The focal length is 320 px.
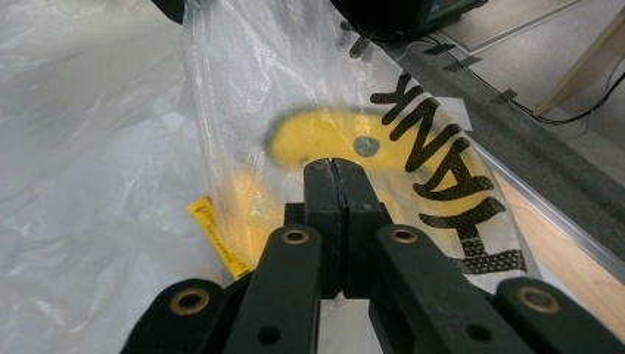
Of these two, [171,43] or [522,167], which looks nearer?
[171,43]

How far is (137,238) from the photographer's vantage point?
27.7cm

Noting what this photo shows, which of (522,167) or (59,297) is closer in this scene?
(59,297)

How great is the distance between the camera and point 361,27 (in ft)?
5.172

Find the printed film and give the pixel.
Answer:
[243,81]

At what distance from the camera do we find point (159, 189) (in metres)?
0.304

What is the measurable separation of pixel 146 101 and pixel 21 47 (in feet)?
0.734

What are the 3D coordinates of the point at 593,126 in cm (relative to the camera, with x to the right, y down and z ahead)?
(115.7, -20.7, 130.7)

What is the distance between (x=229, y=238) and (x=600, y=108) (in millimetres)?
1787

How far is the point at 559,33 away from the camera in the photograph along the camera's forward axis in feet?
5.503

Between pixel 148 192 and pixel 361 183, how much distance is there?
0.269 m

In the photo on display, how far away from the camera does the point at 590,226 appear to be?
105.4cm

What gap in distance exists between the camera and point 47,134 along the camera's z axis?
1.126ft

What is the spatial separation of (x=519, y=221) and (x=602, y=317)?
0.317 feet

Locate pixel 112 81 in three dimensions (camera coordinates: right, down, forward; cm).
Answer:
(-24.3, -11.6, 38.8)

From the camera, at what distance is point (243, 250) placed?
0.162 metres

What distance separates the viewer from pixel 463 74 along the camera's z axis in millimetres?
1464

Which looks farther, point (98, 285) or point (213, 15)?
point (98, 285)
